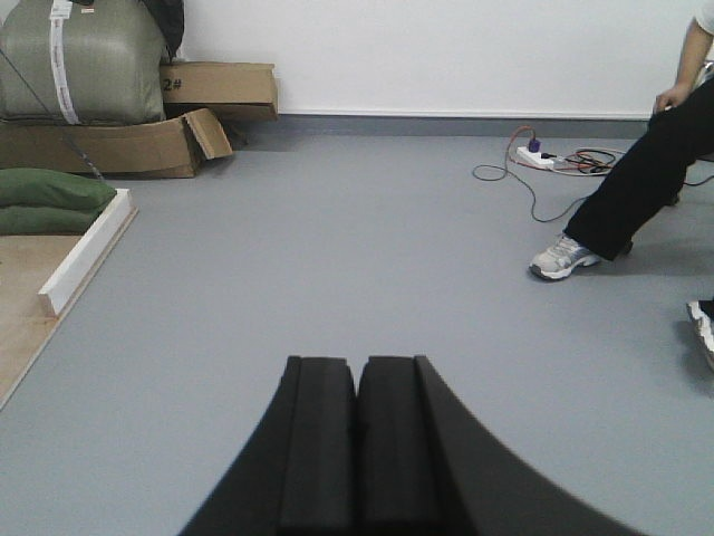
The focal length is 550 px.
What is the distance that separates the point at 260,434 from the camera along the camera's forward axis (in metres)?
0.10

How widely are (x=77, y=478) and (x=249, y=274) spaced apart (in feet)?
2.57

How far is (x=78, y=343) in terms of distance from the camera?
1.49m

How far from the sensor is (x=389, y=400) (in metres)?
0.11

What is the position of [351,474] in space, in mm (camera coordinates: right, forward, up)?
(-1, 95, -38)

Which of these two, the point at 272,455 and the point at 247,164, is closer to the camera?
the point at 272,455

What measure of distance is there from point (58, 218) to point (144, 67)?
0.72m

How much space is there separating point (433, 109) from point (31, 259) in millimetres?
1916

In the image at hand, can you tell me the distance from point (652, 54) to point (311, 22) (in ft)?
5.34

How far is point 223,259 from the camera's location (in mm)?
1856

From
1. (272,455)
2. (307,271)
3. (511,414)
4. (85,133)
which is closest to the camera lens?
(272,455)

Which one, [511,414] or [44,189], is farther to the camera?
[44,189]

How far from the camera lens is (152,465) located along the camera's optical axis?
46.21 inches

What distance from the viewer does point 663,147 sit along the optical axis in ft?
5.19

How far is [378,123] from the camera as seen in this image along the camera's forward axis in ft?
9.35

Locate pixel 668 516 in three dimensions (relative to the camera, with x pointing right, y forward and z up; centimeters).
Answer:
(61.7, 110.1, -52.7)

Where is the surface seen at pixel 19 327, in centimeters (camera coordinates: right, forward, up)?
(-91.5, 151.7, -21.2)

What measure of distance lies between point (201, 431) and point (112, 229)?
96.0cm

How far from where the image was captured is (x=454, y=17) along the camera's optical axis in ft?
8.44

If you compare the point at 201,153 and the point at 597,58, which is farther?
the point at 597,58

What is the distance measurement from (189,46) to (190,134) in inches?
22.44

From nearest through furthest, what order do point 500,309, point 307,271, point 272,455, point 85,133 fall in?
point 272,455, point 500,309, point 307,271, point 85,133

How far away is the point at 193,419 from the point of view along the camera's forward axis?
1.28m
